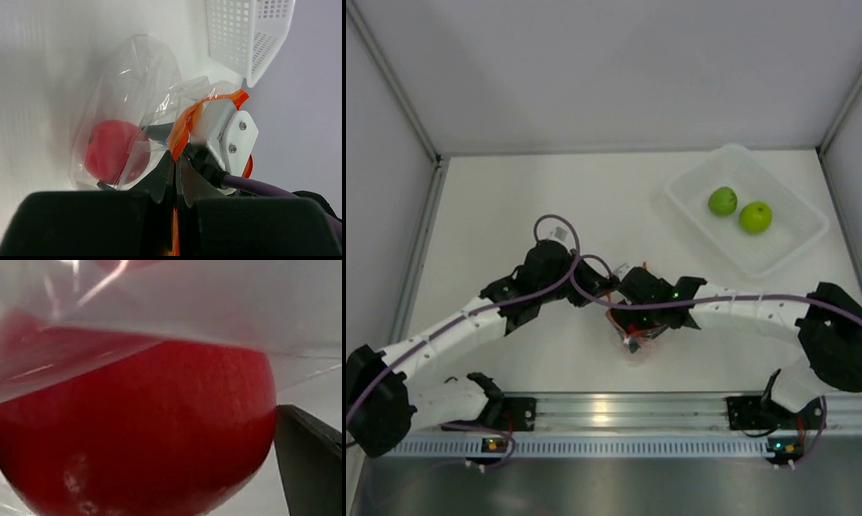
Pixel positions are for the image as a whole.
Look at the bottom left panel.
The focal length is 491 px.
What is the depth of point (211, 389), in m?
0.12
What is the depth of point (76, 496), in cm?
11.7
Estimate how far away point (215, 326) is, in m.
0.18
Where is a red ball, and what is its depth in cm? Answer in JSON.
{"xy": [134, 441], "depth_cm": 11.5}
